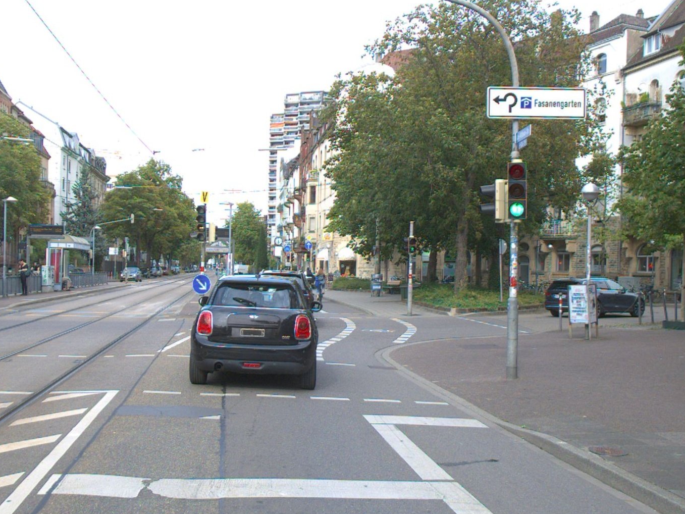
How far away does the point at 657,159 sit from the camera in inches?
936

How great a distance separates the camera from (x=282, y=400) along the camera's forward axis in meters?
9.69

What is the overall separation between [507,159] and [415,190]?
3.84m

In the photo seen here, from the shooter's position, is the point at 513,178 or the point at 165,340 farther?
the point at 513,178

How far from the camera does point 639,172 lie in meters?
24.2

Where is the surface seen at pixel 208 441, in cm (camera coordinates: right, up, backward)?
(-122, -159, -731)

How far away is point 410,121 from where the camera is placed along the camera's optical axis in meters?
32.4

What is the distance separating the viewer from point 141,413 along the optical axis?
27.6 feet

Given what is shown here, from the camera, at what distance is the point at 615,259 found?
2383 inches

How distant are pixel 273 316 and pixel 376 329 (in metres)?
11.9

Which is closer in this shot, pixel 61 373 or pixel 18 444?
pixel 18 444

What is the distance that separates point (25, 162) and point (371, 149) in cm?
4636

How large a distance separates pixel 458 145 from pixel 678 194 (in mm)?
10426

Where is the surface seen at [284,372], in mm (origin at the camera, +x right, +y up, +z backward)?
(-715, -1369, -10107)

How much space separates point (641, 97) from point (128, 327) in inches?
1812

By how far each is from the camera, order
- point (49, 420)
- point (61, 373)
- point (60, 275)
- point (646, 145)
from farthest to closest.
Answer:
point (60, 275) → point (646, 145) → point (61, 373) → point (49, 420)

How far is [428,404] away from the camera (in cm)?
1004

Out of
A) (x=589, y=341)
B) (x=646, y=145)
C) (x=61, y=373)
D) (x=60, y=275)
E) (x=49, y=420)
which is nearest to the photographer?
(x=49, y=420)

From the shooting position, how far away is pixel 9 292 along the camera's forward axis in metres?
34.7

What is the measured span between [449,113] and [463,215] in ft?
13.3

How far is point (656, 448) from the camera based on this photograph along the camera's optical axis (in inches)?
284

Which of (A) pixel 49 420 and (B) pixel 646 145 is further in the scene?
(B) pixel 646 145

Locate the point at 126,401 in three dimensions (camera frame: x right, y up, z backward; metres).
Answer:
(-2.41, -1.54, -8.95)
